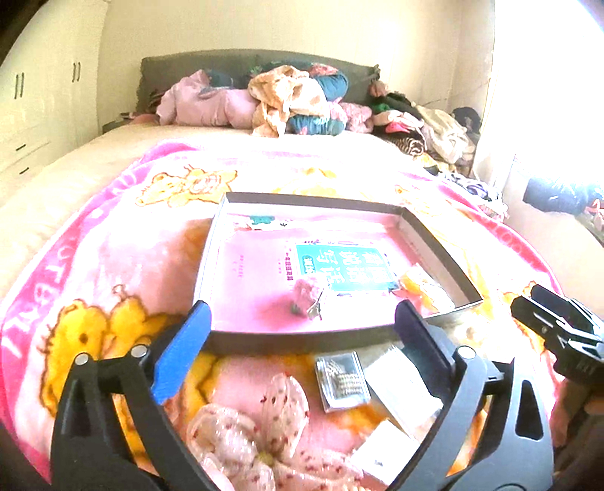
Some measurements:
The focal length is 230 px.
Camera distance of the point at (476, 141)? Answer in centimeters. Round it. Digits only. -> 135
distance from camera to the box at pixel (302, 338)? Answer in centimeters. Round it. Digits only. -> 16
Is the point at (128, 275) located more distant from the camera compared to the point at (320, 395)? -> yes
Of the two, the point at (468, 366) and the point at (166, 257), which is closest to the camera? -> point at (468, 366)
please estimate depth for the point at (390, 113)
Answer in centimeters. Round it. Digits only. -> 138
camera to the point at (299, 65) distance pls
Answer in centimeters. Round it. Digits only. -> 114
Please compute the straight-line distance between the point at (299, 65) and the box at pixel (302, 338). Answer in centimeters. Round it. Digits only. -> 150
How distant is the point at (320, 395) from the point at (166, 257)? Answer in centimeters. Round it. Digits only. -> 22
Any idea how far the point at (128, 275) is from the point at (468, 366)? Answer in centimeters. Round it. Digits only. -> 30
